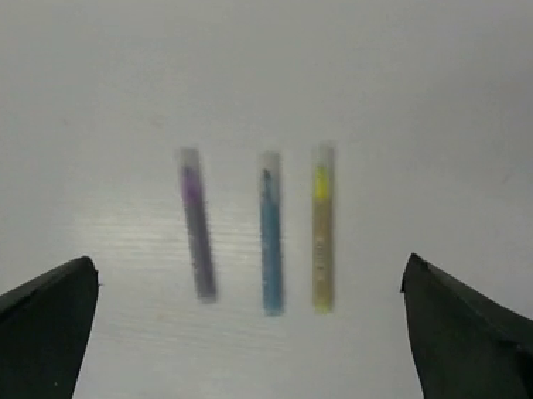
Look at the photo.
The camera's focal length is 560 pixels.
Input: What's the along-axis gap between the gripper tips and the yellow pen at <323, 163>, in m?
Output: 0.201 meters
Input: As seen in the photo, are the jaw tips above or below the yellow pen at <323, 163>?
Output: below
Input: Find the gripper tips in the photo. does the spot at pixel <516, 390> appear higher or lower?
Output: lower
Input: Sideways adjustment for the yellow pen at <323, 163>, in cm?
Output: 4.4 centimeters right
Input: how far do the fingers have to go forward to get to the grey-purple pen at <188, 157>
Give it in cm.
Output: 22.3 centimeters
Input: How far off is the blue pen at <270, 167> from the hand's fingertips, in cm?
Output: 27.0 centimeters
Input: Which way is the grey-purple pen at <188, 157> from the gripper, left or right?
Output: left
